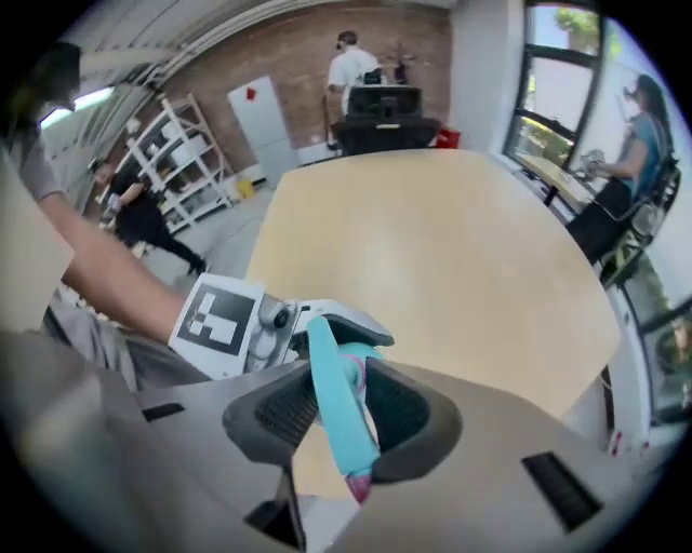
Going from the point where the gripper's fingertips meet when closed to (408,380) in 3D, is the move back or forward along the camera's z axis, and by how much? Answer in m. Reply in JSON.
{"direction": "back", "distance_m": 0.048}

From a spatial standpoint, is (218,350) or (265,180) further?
(265,180)

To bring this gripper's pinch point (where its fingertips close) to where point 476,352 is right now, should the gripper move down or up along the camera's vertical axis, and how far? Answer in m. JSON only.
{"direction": "down", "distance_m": 0.070}

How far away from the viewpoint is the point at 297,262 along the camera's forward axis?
14.77 inches

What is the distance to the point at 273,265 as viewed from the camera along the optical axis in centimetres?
38.7

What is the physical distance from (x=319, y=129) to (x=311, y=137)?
0.19m

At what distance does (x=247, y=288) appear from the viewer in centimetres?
13.5

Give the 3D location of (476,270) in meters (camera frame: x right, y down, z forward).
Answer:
(0.271, -0.019, 0.287)

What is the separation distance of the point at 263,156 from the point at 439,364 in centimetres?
275.8

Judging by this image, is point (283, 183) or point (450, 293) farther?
point (283, 183)

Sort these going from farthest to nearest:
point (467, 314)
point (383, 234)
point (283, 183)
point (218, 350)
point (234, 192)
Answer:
point (234, 192), point (283, 183), point (383, 234), point (467, 314), point (218, 350)

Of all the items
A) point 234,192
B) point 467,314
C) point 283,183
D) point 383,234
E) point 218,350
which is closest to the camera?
point 218,350

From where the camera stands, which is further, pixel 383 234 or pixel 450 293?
pixel 383 234

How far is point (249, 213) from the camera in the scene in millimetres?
2072

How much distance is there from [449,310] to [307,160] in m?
3.15

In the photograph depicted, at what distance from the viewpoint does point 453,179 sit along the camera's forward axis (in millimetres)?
451

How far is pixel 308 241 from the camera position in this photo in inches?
15.89

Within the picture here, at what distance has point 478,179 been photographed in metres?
0.44

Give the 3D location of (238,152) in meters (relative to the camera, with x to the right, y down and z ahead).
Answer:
(-1.845, -2.186, 2.075)

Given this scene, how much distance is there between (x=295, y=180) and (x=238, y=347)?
0.67 m

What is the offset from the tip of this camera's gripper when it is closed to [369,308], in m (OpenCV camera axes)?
(0.049, -0.001, 0.186)

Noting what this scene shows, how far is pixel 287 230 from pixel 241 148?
121.02 inches

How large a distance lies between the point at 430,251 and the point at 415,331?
0.582 feet

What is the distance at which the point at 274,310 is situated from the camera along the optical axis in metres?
0.14

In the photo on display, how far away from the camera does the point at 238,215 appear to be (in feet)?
6.95

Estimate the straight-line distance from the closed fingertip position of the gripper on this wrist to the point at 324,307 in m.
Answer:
0.08

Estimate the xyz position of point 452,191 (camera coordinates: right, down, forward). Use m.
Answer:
(0.331, -0.275, 0.418)
